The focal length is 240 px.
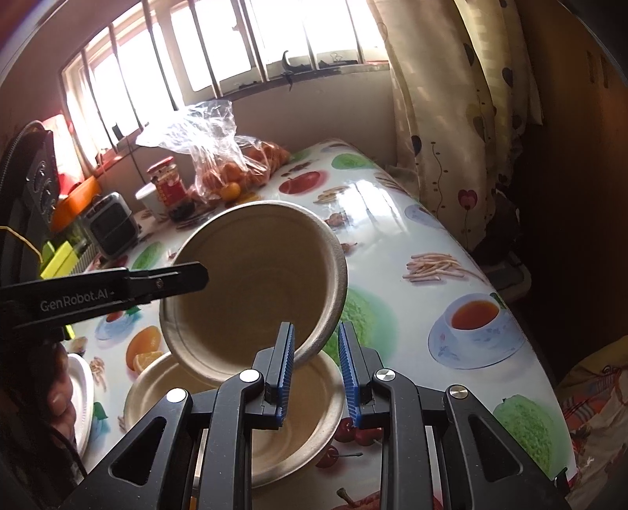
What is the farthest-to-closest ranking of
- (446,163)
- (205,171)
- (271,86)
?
(271,86), (205,171), (446,163)

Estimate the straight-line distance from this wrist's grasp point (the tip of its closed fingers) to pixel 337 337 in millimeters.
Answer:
68

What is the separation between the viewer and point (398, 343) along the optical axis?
0.172 meters

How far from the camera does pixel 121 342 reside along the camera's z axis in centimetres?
23.7

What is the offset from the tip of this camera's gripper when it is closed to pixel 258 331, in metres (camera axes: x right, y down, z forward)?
(-0.041, 0.010, 0.039)

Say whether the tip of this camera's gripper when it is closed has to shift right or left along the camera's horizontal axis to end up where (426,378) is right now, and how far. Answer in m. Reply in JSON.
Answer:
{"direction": "right", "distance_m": 0.079}

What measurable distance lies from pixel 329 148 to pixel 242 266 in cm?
45.7

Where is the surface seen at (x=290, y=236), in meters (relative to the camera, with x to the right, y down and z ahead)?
(-0.015, -0.021, 0.161)

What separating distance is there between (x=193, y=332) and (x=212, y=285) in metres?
0.041

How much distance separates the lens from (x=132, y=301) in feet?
0.280

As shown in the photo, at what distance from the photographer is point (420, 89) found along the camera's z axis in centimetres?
33.3

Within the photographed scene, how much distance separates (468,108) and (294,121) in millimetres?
446

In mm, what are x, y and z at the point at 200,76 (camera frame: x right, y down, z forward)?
(-343, -580, 506)

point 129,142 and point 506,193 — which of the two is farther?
point 506,193

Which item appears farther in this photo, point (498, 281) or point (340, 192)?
point (498, 281)

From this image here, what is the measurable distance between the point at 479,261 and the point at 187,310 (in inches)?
26.22

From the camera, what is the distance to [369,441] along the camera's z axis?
126 millimetres

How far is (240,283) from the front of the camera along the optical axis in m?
0.179

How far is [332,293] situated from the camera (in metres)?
0.122

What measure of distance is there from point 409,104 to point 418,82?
0.052 m

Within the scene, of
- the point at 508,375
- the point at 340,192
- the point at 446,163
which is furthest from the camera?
the point at 446,163

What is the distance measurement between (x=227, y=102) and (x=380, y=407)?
1.931 ft

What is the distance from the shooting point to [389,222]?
27.5 cm

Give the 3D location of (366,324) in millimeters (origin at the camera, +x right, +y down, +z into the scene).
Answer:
(43, 47, 193)

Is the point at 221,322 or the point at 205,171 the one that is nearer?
the point at 221,322

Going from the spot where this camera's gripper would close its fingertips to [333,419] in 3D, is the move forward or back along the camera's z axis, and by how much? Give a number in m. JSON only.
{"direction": "back", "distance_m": 0.039}

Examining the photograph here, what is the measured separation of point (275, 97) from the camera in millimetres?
529
